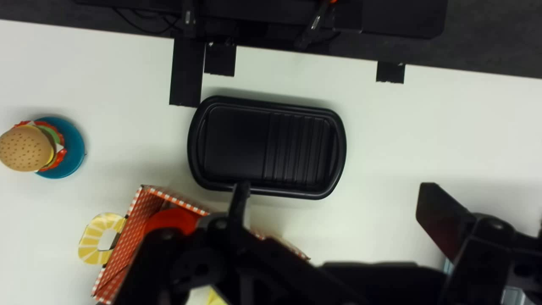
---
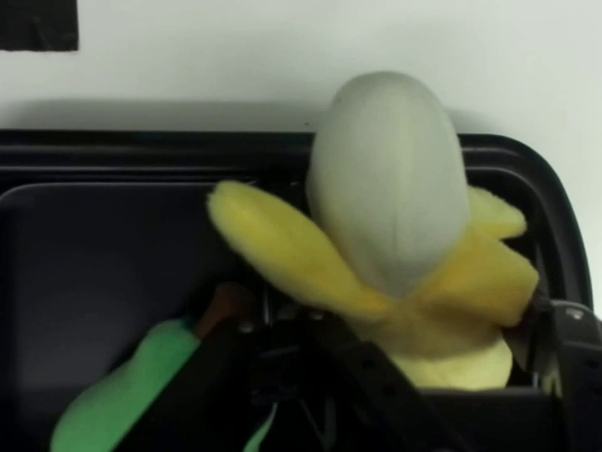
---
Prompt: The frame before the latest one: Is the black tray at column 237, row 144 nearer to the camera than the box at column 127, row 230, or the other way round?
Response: The box

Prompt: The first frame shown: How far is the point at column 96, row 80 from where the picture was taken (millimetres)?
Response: Approx. 498 mm

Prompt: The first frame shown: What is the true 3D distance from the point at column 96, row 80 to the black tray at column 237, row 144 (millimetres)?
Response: Approx. 246 mm

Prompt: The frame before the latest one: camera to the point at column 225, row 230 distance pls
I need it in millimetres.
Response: Approx. 112 mm

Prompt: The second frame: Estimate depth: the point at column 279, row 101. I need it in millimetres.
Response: Approx. 186 mm

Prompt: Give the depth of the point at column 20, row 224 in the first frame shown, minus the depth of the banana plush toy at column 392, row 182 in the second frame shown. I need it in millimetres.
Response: 392 mm

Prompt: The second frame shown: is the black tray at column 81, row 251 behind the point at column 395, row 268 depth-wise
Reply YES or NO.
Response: YES

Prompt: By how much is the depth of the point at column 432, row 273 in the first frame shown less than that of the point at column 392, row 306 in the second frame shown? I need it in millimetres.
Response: 42 mm

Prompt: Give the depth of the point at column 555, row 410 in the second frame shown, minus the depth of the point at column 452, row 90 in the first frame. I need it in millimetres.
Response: -451 mm

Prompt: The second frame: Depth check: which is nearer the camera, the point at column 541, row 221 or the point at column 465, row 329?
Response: The point at column 465, row 329

